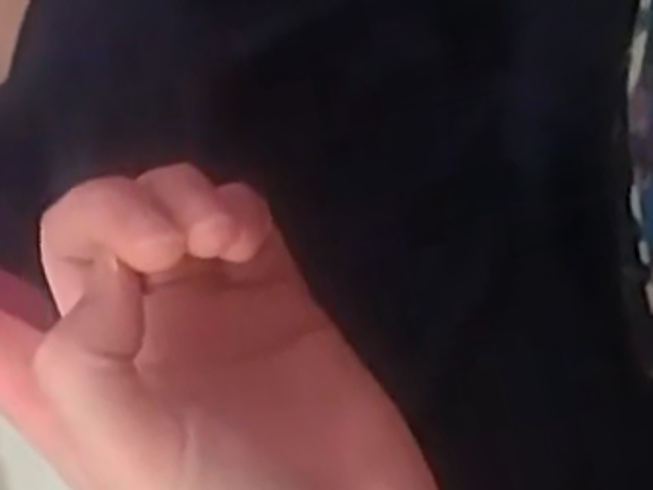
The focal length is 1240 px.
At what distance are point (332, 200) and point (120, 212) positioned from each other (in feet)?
0.61

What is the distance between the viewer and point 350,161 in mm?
437

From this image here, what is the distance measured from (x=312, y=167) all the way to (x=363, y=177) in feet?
0.06

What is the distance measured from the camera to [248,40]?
42.7 cm

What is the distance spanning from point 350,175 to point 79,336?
0.20 metres

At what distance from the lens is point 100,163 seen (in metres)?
0.41

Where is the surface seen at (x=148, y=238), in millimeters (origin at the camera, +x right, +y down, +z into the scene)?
(-36, -1, 248)

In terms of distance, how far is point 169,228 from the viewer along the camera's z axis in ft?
0.82

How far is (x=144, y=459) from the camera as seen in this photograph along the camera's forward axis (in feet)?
0.78

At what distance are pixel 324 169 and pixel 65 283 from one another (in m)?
0.17

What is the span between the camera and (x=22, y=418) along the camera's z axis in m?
0.28

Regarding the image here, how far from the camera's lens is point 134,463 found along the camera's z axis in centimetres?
23.8

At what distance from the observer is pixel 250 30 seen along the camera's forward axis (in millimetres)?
428

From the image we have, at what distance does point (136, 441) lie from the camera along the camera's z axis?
9.38 inches

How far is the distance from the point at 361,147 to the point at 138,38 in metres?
0.09

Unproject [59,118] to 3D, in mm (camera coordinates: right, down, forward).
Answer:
(-87, -41, 401)

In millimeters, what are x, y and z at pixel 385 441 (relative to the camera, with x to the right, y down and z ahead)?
(13, 44, 278)
